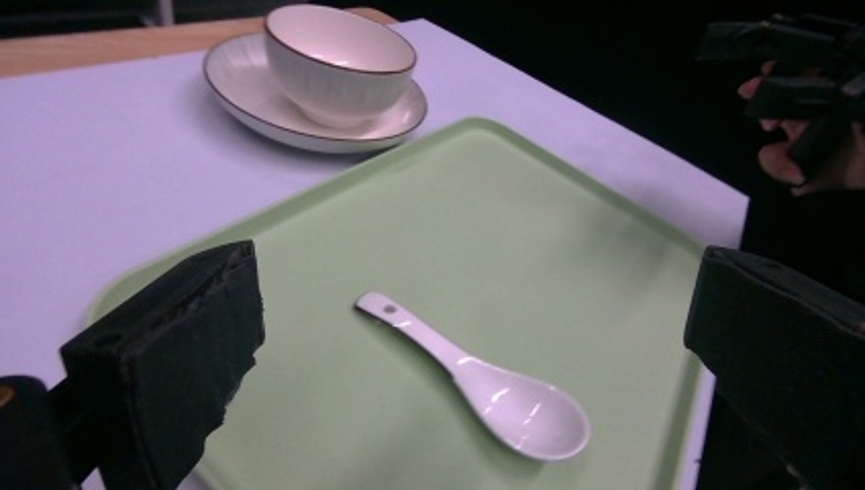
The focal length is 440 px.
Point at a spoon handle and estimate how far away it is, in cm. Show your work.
Location: (376, 305)
Endpoints: (363, 295), (459, 361)
Span in the image = √((459 − 363)² + (361 − 295)²) = 116 px
True span ≈ 6.5 cm
Depth = focal length × true span / span in the image = 440 × 6.5 / 116 = 24.7 cm
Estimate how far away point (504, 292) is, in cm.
29.0
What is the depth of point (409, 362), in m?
0.233
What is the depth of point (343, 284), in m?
0.258
